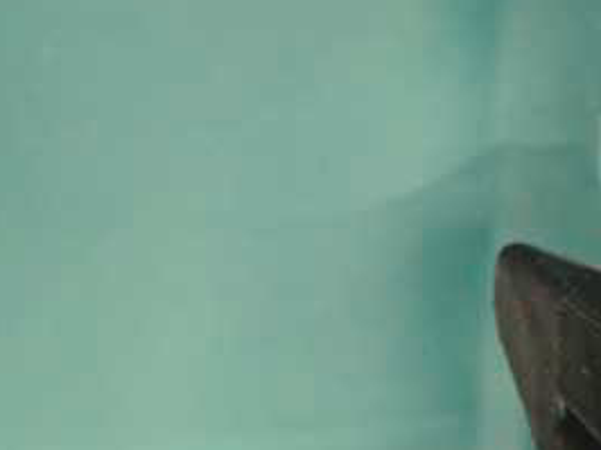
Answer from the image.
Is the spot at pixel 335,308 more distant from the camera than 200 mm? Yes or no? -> yes
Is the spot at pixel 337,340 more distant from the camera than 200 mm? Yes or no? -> yes
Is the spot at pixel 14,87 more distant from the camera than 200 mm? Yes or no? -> yes
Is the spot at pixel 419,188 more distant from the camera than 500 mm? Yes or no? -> no
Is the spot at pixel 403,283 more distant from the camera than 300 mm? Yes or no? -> yes
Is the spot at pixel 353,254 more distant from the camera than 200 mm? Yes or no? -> yes
